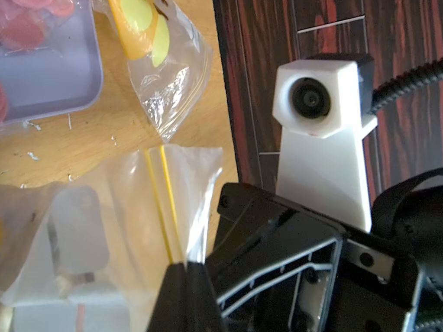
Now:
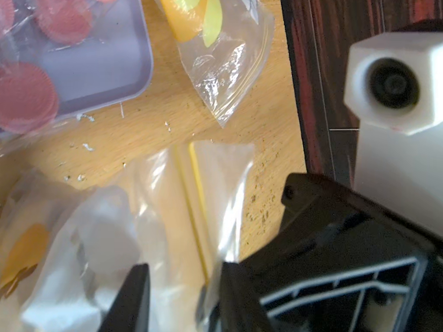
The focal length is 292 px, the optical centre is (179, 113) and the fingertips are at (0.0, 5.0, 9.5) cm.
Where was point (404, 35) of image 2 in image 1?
[317, 61]
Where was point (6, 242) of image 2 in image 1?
out of view
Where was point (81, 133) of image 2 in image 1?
[26, 141]
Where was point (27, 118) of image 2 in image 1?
out of view
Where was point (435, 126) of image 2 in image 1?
[341, 130]
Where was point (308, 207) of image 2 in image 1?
[247, 209]
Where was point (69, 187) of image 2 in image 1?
[21, 189]
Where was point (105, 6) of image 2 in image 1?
[59, 20]
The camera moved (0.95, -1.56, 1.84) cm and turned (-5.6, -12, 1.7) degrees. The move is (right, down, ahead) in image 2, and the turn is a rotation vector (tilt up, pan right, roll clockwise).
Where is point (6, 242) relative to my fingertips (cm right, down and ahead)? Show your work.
Match in image 1: out of view, so can't triangulate
Depth by eye ~ 17.4 cm
Right of the camera ~ -10.4 cm
Down from the camera ~ 7.2 cm
From the fingertips = (right, down, depth) - fingertips = (-10.4, 7.2, 17.4) - (0.0, 5.0, 9.5) = (-10.4, 2.2, 7.9) cm
Is that point where the fingertips would close? no
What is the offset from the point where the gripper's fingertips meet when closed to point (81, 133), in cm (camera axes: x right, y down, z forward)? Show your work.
Match in image 1: (26, 141)
Lens distortion: small
Corrected for the turn = (26, 141) rotated by (5.6, 12, -1.7) degrees = (98, 114)
Parallax in y = 114 - 133 = -19 px
Pixels from centre = 114 - 113 = 1 px
Depth = (focal length * move down - pixels from centre * move ahead) / parallax = (292 * (-1.56) - 1 * 1.84) / (-19) = (-455.52 - 1.84) / (-19) = -457.36 / (-19) = 24.1 cm
Right of the camera = (x - centre x) * depth / focal length = (81 - 179) * 24.1 / 292 = -8.1 cm
Down from the camera = (y - centre y) * depth / focal length = (133 - 113) * 24.1 / 292 = 1.7 cm
From the fingertips = (right, down, depth) - fingertips = (-8.1, 1.7, 24.1) - (0.0, 5.0, 9.5) = (-8.1, -3.3, 14.6) cm
Is that point where the fingertips would close? no
